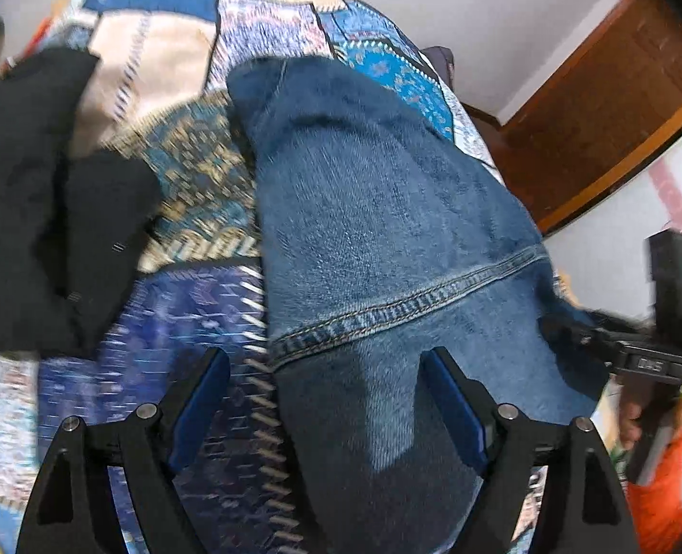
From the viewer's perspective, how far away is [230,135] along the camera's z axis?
0.201m

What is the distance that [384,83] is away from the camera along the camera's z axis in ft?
1.068

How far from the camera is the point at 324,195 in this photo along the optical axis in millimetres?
128

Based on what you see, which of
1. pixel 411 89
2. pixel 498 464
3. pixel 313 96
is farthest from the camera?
pixel 411 89

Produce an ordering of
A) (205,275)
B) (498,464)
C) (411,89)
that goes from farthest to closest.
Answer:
(411,89) > (205,275) > (498,464)

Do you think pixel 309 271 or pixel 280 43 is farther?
pixel 280 43

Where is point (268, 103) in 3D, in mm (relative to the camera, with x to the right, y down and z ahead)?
(-40, -99, 143)

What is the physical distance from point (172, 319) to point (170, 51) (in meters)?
0.315

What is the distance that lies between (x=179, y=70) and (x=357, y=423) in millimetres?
384

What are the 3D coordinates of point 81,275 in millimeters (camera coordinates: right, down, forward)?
(-160, -1, 129)

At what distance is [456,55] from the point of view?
3.910 ft

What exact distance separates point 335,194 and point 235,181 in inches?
4.09

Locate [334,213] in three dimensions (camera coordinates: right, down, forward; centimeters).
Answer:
(-0.3, -2.8, 12.7)

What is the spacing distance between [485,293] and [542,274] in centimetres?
7.3

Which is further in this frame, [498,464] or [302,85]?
[302,85]

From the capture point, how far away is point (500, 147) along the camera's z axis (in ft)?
5.580

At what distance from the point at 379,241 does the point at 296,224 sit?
0.122ft

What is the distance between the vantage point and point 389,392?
0.107m

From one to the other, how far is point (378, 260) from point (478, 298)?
67 millimetres

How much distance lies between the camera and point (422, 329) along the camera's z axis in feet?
0.406

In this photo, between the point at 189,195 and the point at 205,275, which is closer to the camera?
the point at 205,275

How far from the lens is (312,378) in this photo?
10.9 centimetres

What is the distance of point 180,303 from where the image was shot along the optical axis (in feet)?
0.517
